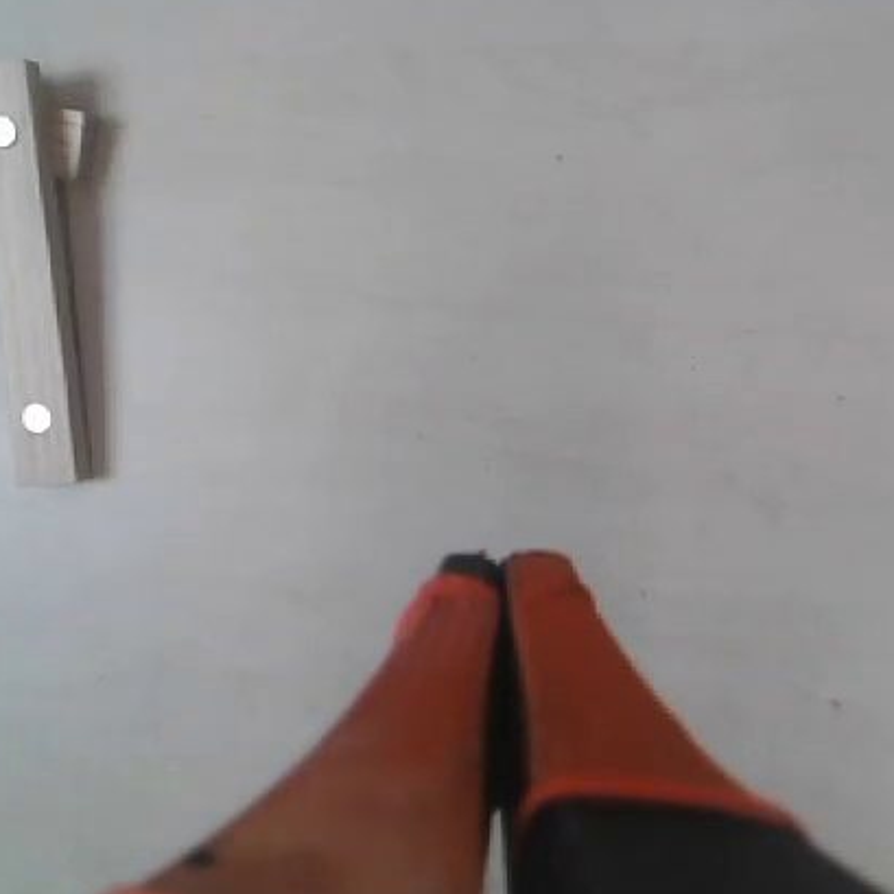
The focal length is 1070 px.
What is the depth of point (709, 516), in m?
0.26
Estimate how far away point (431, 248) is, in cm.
27.1
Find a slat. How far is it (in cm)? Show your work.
Location: (36, 315)
Edge pixels: (4, 62), (56, 485)
Size in pixels = √((56 - 4)² + (485 - 62)²) = 426 px
Physical size ≈ 11.0 cm
Depth = focal length × physical size / size in pixels = 1070 × 11.0 / 426 = 27.6 cm
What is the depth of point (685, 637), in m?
0.26
